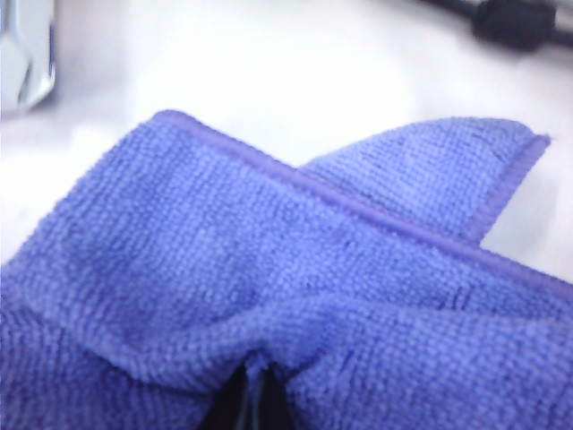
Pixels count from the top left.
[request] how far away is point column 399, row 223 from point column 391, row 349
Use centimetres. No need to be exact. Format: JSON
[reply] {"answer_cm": 4}
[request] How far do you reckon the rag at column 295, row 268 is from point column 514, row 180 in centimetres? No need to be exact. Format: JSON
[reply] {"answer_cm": 7}
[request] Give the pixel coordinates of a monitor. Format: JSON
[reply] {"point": null}
